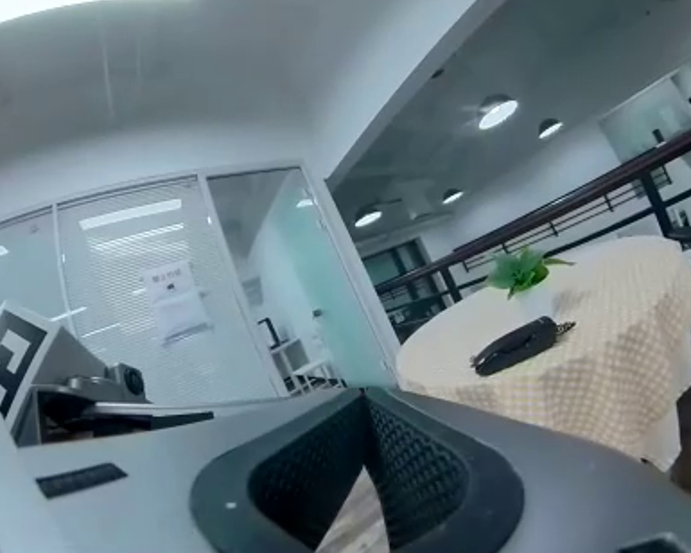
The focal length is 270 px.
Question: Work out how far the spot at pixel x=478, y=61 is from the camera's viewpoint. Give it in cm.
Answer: 284 centimetres from the camera.

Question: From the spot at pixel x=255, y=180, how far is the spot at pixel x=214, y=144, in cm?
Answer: Straight line: 48 centimetres.

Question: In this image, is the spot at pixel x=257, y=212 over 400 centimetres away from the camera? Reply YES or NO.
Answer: NO

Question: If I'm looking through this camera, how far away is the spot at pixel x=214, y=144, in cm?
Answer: Its depth is about 208 centimetres.

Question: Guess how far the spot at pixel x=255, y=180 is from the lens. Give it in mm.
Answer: Approximately 2253 millimetres.

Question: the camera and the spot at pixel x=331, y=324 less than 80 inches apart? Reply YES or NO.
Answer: NO

